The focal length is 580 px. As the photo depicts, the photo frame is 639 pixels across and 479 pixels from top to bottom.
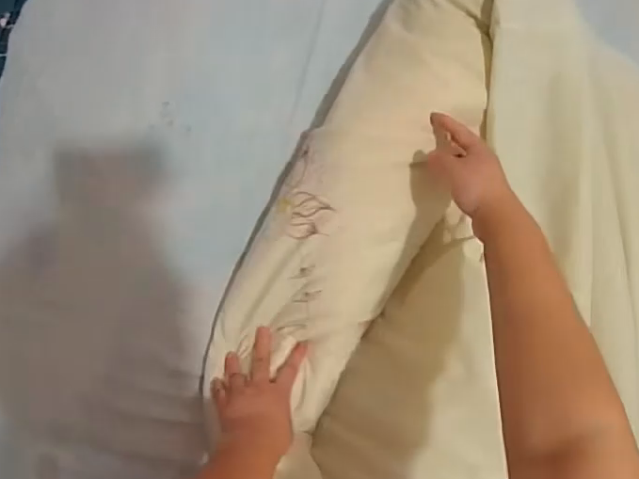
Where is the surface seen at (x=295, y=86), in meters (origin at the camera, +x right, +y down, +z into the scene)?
(-0.033, -0.200, 0.738)

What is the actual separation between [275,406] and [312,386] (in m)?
0.068

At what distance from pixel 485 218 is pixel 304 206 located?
0.718 feet

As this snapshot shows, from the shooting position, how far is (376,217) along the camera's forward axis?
2.102ft

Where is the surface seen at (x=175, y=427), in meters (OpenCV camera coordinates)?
(-0.195, 0.242, 0.719)

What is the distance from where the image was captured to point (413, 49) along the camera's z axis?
62.2 centimetres

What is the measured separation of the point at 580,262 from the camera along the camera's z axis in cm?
62.7

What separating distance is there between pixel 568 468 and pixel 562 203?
1.339 feet

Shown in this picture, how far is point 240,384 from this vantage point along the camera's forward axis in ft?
2.101

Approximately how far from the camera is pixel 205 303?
0.721m

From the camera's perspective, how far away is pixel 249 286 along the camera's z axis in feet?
2.232

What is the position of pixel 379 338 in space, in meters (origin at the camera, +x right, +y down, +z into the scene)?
(0.073, 0.119, 0.689)

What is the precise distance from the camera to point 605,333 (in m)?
0.627

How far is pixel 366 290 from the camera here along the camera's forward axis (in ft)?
2.171

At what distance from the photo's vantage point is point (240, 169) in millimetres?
728

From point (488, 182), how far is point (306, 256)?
229 millimetres
